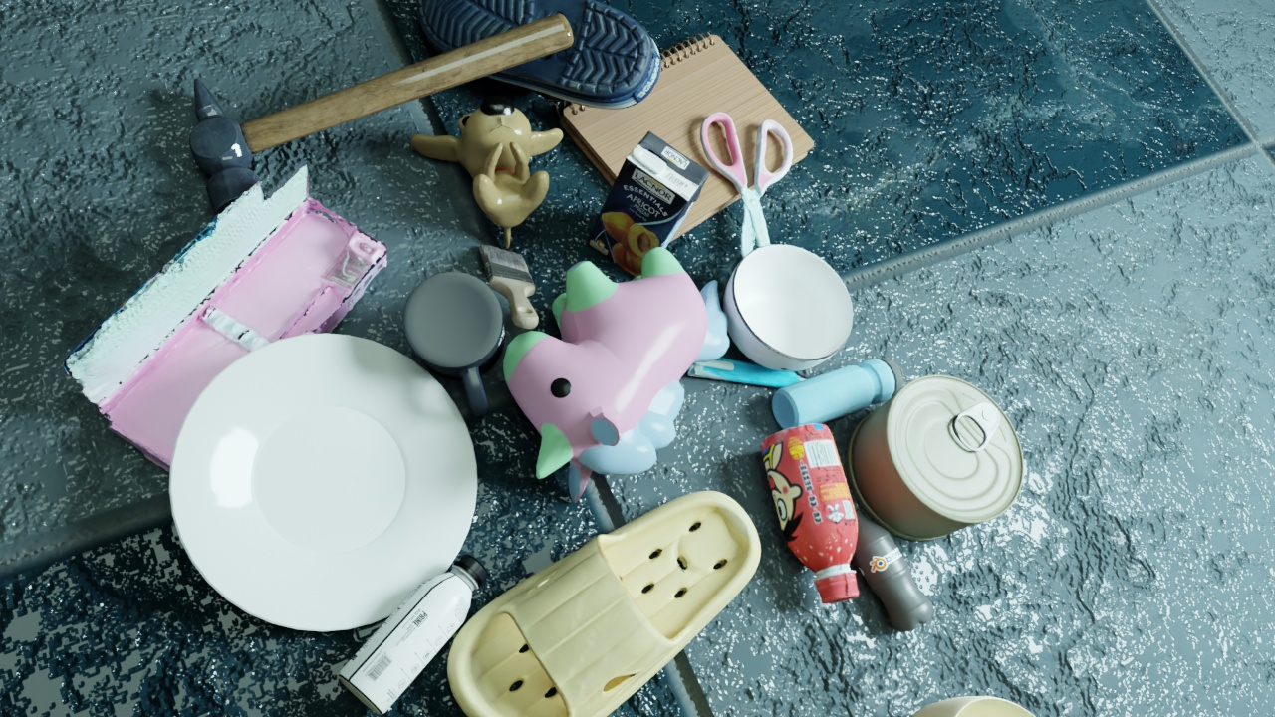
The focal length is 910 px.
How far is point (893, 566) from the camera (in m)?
0.728
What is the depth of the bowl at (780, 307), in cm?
80.2
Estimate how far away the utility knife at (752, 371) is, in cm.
80.0
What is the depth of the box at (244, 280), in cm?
65.0
